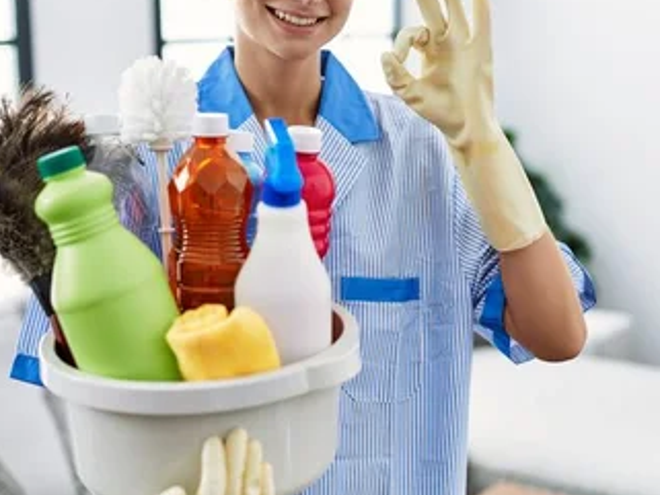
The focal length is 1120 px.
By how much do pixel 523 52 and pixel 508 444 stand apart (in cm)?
184

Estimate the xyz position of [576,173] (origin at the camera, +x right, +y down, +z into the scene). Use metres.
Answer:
(0.86, -0.26, 3.92)

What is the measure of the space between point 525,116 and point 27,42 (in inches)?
79.6

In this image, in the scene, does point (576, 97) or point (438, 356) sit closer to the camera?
point (438, 356)

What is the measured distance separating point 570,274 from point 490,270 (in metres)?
0.07

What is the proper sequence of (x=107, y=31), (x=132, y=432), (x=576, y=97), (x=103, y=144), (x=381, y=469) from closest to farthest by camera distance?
(x=132, y=432)
(x=103, y=144)
(x=381, y=469)
(x=107, y=31)
(x=576, y=97)

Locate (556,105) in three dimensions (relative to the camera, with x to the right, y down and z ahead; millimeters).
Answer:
(796, -499, 3923)

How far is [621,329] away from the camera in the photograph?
3.47m

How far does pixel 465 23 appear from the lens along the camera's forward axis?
0.84m

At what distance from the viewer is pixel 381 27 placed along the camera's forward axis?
3.74 m

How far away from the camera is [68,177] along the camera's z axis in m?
0.65

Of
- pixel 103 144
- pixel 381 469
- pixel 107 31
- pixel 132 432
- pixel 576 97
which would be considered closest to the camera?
pixel 132 432

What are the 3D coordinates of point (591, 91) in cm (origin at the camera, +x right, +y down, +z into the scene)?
(90, -54, 383)

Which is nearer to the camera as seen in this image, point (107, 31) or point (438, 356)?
point (438, 356)

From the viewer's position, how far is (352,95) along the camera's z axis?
3.27 ft

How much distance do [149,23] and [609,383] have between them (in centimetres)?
152

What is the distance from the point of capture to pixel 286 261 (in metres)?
0.67

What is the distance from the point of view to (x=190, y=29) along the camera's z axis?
2.99 metres

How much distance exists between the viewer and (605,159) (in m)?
3.83

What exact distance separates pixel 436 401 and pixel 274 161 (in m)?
0.38

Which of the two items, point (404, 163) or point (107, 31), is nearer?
point (404, 163)

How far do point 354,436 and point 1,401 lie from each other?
55.2 inches

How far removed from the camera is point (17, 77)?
258 cm
